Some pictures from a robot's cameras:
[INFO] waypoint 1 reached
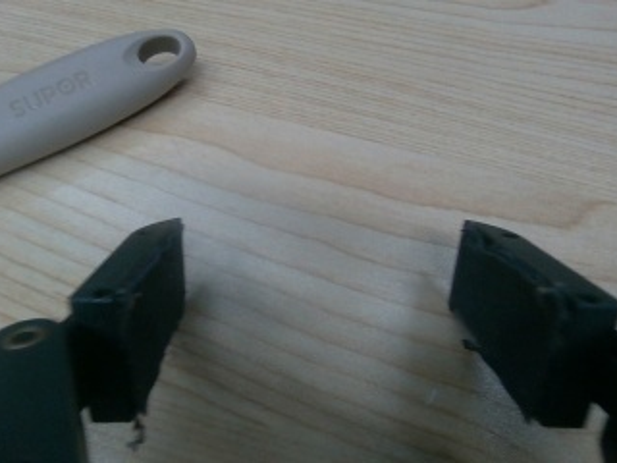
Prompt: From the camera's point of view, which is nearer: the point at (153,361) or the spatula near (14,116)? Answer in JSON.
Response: {"estimate": "point at (153,361)"}

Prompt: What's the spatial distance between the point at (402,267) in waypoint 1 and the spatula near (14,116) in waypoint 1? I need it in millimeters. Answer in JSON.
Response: {"estimate_mm": 118}

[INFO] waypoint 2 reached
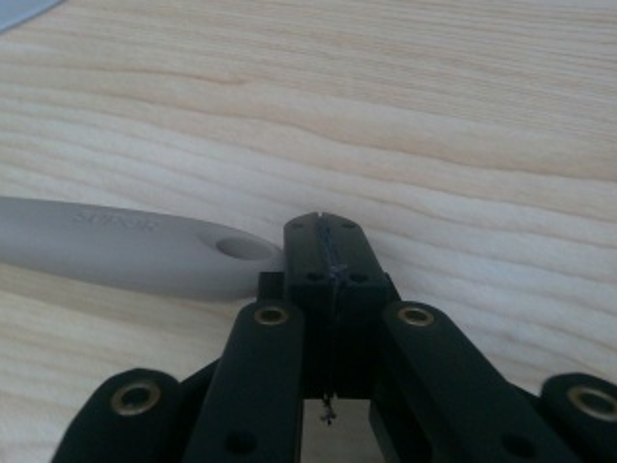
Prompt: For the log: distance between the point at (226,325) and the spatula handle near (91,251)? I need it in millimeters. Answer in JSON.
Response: {"estimate_mm": 41}

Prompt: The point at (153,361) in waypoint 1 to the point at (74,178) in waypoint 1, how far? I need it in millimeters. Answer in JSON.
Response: {"estimate_mm": 75}

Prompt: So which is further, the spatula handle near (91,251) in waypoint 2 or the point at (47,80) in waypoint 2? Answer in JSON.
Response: {"estimate": "point at (47,80) in waypoint 2"}

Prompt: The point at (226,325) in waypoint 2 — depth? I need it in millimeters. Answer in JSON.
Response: {"estimate_mm": 104}

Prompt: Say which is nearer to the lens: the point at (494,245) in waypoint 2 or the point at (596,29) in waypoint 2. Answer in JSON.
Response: {"estimate": "point at (494,245) in waypoint 2"}

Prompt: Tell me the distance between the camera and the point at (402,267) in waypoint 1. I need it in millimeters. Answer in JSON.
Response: {"estimate_mm": 114}

